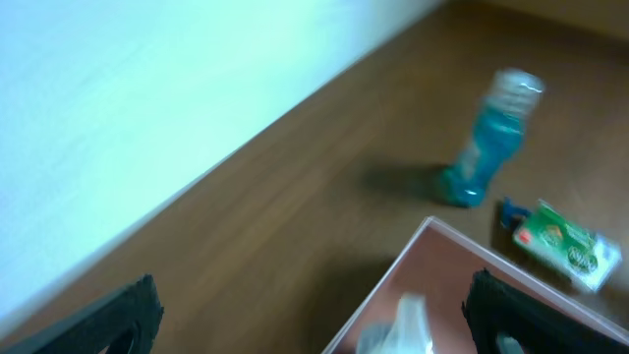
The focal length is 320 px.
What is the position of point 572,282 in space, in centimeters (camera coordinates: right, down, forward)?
(28.3, 11.6, 34.8)

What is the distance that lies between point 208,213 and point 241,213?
0.147ft

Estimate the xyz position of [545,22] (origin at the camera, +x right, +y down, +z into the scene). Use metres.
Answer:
(0.522, -0.351, 0.714)

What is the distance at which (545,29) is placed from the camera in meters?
0.70

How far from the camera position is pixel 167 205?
17.56 inches

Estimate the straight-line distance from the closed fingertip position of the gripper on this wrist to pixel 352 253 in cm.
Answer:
30.6

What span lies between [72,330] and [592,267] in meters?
0.45

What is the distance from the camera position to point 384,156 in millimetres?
486

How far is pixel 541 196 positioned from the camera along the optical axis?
16.97 inches

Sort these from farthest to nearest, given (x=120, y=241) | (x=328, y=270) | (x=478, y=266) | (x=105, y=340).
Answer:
1. (x=120, y=241)
2. (x=328, y=270)
3. (x=478, y=266)
4. (x=105, y=340)

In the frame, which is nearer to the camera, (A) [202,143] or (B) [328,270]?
(B) [328,270]

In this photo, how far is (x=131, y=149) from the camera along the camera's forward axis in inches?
14.29

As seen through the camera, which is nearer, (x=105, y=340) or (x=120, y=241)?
(x=105, y=340)

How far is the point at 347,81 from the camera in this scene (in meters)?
0.61

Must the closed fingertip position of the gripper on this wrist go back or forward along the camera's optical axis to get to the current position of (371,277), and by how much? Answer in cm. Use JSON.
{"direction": "forward", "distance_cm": 27.6}

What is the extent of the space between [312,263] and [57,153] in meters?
0.29

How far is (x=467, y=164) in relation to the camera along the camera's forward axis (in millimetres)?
392

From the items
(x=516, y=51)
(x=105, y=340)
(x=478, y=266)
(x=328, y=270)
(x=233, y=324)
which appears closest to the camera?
(x=105, y=340)

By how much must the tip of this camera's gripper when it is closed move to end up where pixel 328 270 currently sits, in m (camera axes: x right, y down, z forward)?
(0.017, 0.077, 0.284)

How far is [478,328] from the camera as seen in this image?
0.292ft

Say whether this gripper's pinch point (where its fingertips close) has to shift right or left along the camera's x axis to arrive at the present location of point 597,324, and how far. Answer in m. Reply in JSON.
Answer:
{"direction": "right", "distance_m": 0.229}

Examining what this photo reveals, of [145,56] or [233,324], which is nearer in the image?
[145,56]

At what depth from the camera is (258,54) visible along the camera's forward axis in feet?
1.44

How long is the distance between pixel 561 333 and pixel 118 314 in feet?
0.32

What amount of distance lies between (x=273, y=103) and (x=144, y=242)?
276 mm

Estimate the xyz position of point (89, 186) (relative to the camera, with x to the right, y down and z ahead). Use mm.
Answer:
(-247, 10, 346)

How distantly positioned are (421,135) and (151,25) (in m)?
0.40
